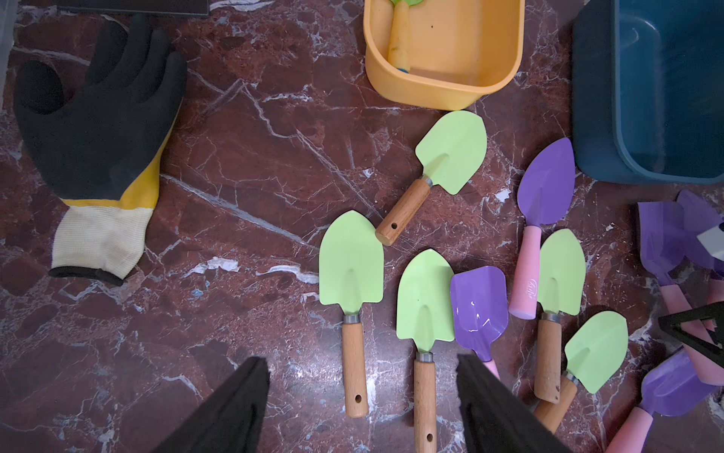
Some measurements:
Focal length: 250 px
### To move the purple shovel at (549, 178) farther from the frame's centre, would a left or right pan of the camera help?
Left

### From the camera's view, to sweep the purple shovel away from the gripper, do you sweep to the left?
No

